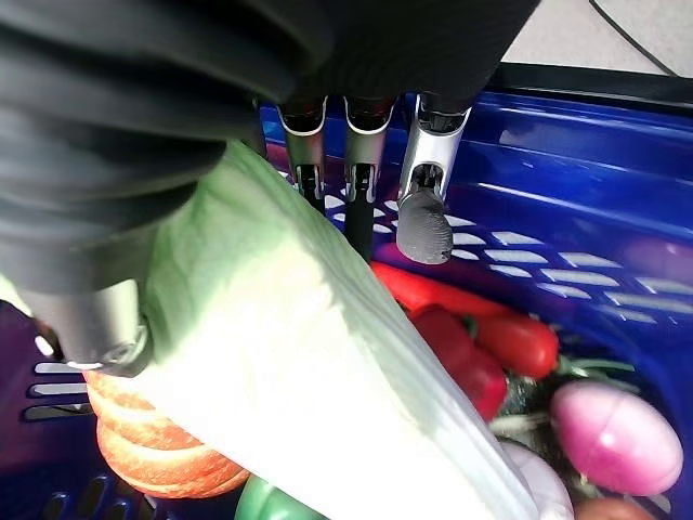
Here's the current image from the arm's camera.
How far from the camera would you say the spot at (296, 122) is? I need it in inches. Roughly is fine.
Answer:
5
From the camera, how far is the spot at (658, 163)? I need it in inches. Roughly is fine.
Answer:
5
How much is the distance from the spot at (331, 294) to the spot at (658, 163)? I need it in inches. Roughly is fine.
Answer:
5
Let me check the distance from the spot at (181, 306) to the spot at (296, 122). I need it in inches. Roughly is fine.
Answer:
3
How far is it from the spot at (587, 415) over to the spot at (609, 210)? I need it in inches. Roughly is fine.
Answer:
6
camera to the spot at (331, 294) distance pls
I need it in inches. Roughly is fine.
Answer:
4
